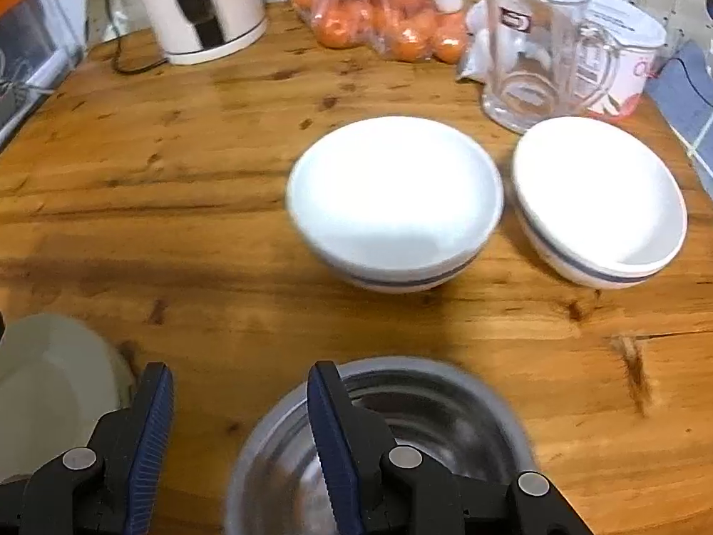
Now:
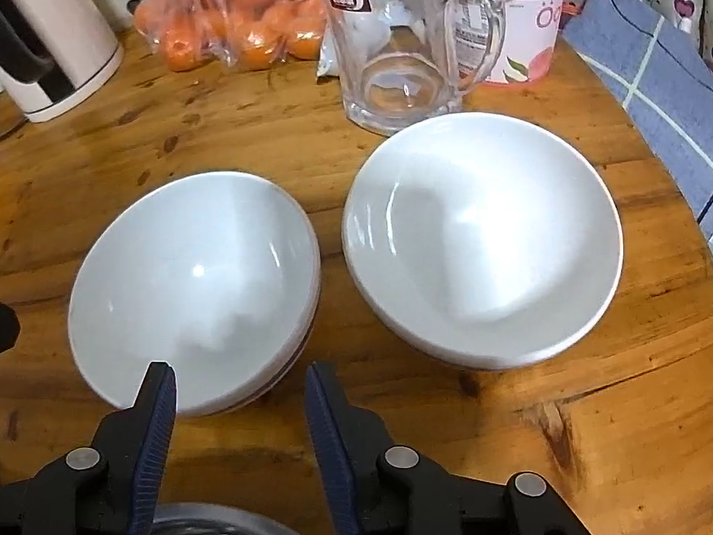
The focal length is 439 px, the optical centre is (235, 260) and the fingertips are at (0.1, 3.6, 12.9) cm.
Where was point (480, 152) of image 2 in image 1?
[597, 149]
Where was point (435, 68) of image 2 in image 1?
[555, 90]
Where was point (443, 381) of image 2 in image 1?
[556, 307]
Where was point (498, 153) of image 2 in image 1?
[609, 153]
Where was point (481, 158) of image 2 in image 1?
[598, 154]
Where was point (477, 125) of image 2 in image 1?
[596, 130]
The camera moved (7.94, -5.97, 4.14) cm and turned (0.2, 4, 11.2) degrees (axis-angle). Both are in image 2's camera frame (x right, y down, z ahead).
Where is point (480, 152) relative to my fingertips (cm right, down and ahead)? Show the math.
Match in image 1: (597, 149)
Lens distortion: too large to triangulate
Depth by eye ~ 16.3 cm
Right of the camera ~ 10.5 cm
Down from the camera ~ -4.6 cm
Offset = (right, down, depth) - fingertips = (10.5, -4.6, 16.3) - (0.1, 3.6, 12.9) = (10.4, -8.2, 3.4) cm
Between the fingers? no
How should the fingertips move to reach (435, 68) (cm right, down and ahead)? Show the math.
Match in image 1: (555, 90)
Lens distortion: too large to triangulate
Depth by eye ~ 21.1 cm
Right of the camera ~ 11.2 cm
Down from the camera ~ -10.7 cm
Offset = (right, down, depth) - fingertips = (11.2, -10.7, 21.1) - (0.1, 3.6, 12.9) = (11.1, -14.3, 8.2) cm
Between the fingers? no
